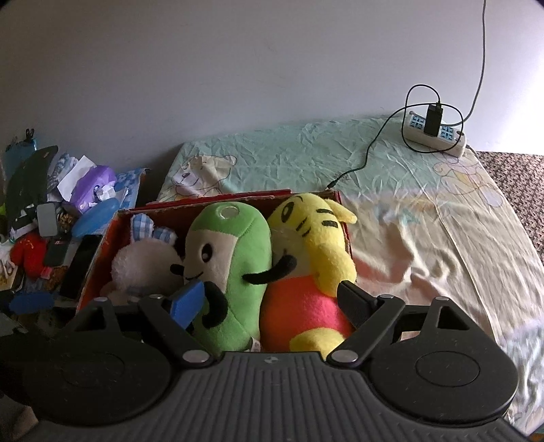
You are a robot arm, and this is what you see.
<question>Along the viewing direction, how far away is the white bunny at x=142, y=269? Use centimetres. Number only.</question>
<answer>21.4</answer>
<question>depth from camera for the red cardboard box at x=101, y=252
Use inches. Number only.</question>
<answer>10.3</answer>
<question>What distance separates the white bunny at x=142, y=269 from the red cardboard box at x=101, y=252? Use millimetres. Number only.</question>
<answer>102</answer>
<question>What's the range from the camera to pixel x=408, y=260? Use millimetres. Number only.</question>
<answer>331</answer>
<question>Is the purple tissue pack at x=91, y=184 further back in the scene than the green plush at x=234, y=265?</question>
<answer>yes</answer>
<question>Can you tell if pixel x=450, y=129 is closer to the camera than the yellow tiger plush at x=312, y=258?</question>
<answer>no</answer>
